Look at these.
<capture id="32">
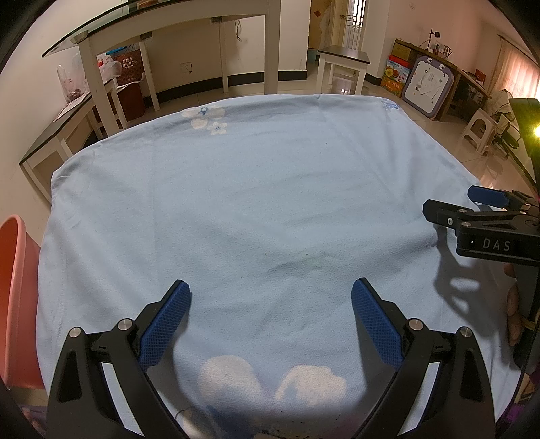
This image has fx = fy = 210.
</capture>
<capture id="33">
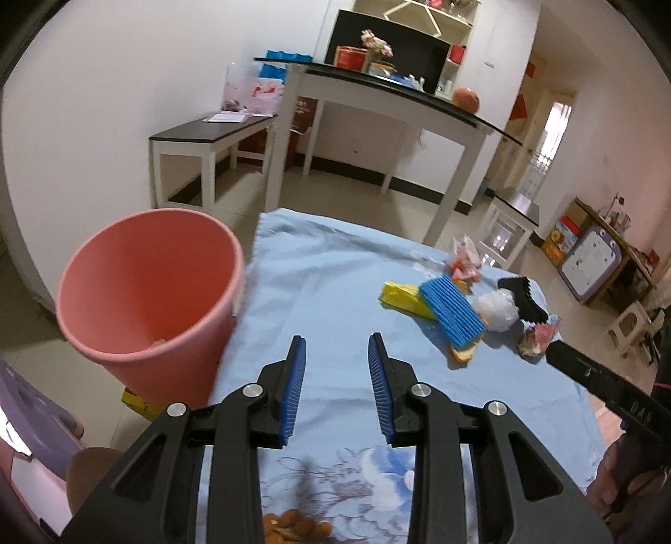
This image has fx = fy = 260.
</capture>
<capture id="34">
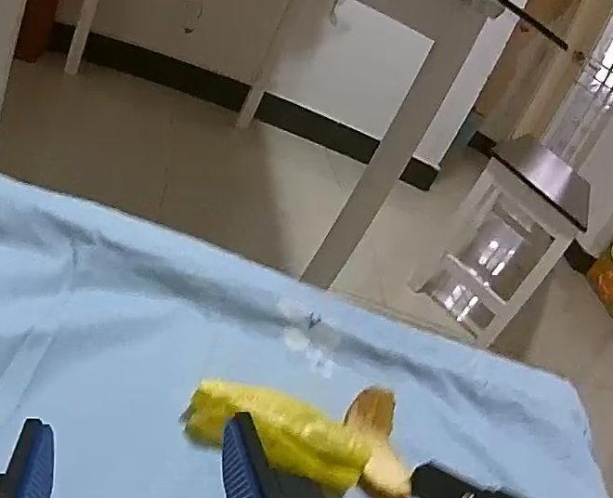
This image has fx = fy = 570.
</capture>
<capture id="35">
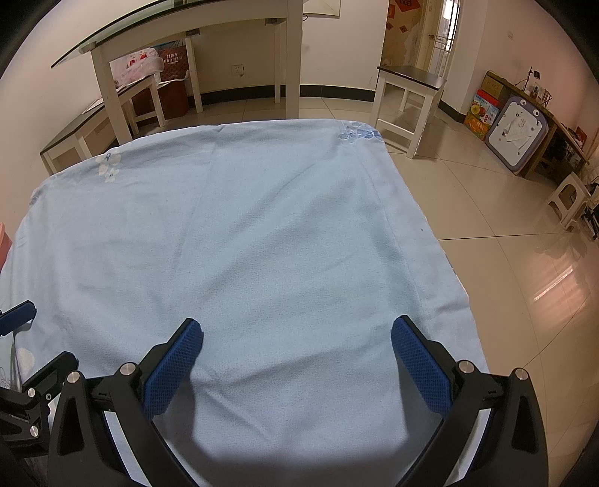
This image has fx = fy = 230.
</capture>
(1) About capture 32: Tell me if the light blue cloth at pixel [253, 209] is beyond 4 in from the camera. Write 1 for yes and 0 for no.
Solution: 1
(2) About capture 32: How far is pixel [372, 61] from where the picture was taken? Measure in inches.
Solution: 69.4
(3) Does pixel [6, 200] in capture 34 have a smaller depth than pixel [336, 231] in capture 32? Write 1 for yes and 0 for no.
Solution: 0
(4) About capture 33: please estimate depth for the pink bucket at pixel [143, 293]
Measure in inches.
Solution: 11.7
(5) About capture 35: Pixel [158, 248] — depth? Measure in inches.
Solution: 5.8
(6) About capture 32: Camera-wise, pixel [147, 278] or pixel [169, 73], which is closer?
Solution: pixel [147, 278]
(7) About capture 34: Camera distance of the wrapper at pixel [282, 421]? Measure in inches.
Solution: 10.5
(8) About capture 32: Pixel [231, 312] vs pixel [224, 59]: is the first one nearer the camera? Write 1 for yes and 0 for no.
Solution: 1
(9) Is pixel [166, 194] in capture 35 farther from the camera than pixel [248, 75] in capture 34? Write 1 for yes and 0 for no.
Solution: 0
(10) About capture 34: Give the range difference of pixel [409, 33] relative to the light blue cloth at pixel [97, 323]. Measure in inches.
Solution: 64.9
